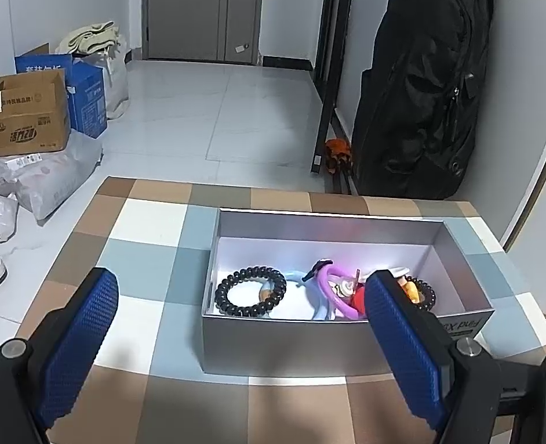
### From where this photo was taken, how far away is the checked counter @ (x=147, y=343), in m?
0.220 m

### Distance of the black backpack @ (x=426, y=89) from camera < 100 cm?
Yes

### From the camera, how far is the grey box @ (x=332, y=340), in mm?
190 mm

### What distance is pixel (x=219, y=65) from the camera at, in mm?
2250 mm

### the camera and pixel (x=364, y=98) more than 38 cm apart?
Yes

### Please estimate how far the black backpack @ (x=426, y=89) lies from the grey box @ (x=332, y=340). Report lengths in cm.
42.6 cm

